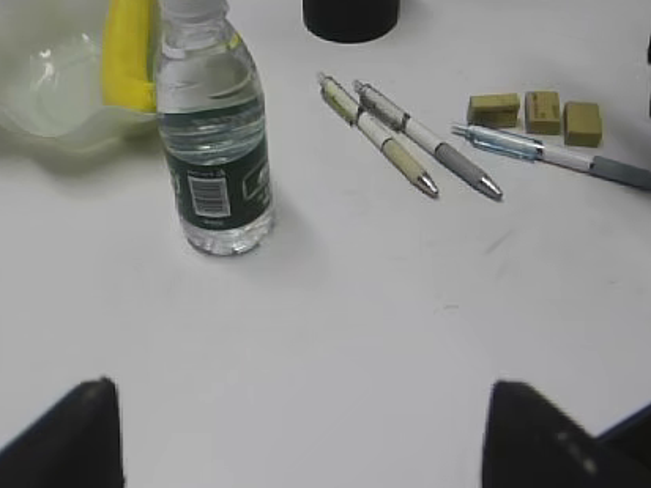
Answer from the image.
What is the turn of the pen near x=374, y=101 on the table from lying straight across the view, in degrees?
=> roughly 54 deg
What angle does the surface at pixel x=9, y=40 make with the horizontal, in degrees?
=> roughly 60 deg
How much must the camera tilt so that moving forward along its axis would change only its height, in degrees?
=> roughly 42 deg
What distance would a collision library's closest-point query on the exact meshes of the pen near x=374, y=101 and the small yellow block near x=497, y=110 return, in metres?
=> roughly 0.03 metres
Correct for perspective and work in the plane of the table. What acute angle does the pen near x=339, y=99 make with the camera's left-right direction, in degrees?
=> roughly 59 deg
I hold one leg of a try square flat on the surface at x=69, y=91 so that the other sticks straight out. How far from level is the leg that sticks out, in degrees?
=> roughly 87 deg
